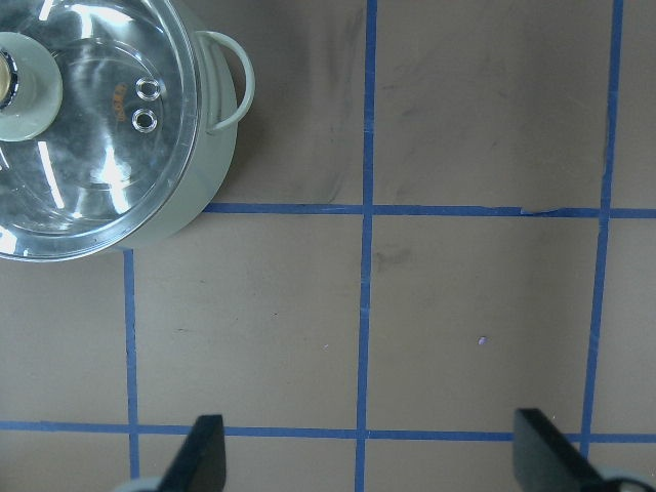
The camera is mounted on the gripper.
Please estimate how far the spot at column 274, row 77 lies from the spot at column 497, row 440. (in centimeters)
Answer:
44 cm
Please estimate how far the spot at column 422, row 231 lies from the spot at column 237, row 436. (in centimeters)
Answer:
29 cm
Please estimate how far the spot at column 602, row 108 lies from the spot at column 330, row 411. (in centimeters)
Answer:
41 cm
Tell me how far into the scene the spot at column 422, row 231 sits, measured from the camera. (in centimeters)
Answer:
48 cm
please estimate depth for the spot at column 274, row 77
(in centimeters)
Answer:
46 cm
